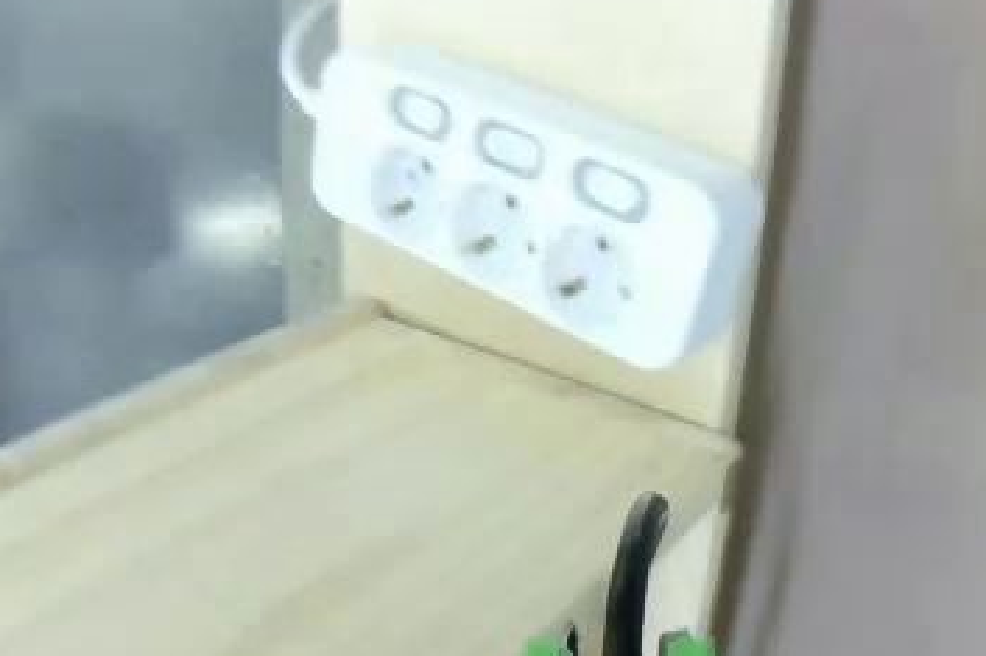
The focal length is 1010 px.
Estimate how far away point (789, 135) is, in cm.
38.1
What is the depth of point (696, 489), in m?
0.355
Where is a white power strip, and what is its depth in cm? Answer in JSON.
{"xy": [593, 221], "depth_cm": 33.4}
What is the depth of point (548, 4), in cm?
35.5
